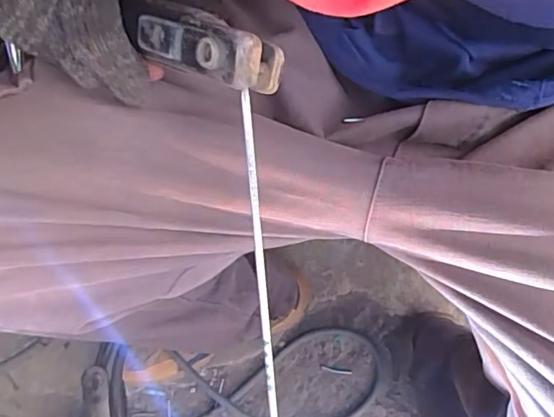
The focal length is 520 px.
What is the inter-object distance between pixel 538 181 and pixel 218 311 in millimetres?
341

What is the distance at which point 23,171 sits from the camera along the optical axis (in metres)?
0.314

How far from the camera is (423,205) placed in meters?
0.286

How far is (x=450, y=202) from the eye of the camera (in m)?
0.282

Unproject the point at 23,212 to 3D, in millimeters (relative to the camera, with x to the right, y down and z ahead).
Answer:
(-135, 3, 305)

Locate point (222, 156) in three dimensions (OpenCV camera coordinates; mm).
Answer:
(-30, -29, 312)

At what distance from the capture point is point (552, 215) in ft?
0.889

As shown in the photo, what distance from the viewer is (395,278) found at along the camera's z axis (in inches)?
29.03

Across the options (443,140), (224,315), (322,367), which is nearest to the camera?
(443,140)

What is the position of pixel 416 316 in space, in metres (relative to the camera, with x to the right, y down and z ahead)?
(0.199, 0.153, 0.711)

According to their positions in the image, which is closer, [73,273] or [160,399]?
[73,273]

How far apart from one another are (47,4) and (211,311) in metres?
0.310

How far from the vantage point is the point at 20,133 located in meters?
0.323

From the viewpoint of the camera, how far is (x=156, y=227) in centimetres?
31.5

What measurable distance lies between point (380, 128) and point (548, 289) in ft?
0.487

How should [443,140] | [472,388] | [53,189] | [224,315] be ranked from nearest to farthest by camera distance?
1. [53,189]
2. [443,140]
3. [472,388]
4. [224,315]

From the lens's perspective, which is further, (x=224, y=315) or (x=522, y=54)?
(x=224, y=315)

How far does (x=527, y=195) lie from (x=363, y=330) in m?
0.478

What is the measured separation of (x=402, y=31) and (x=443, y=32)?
0.104 feet

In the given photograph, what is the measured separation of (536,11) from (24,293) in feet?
1.079

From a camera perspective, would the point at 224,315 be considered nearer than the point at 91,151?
No

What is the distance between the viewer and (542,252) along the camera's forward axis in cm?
26.8

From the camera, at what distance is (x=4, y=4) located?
305mm
